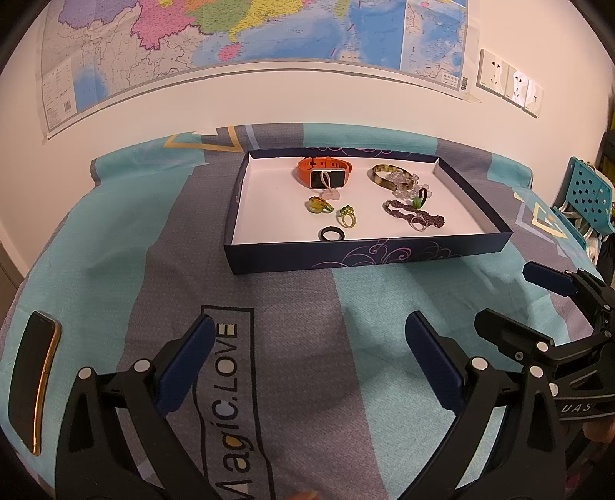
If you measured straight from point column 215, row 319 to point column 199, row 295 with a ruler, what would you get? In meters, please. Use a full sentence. Measured in 3D, the distance from point column 215, row 319 to point column 199, row 295 is 0.026 m.
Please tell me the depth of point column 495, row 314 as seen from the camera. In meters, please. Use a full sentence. In this image, the depth of point column 495, row 314 is roughly 0.096 m.
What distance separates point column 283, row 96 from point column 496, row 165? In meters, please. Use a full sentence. The distance of point column 283, row 96 from point column 496, row 165 is about 0.482 m.
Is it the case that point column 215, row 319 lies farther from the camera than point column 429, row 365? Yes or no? Yes.
